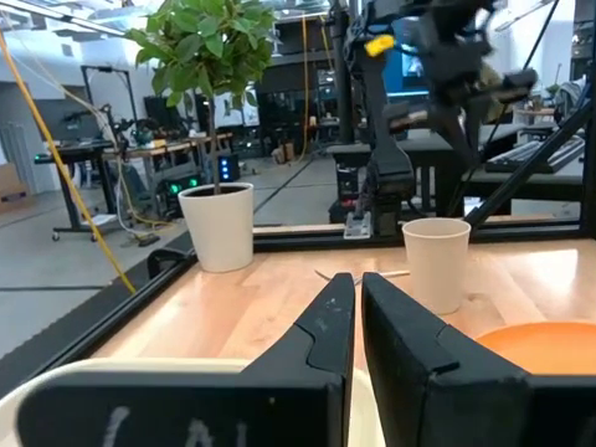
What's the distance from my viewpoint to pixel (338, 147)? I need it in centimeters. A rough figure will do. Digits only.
134
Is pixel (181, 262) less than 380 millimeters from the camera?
no
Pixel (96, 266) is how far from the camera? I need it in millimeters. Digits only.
3599
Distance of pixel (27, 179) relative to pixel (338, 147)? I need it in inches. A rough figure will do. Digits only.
249
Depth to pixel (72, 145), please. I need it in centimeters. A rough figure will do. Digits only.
435
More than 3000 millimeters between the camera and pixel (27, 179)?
yes
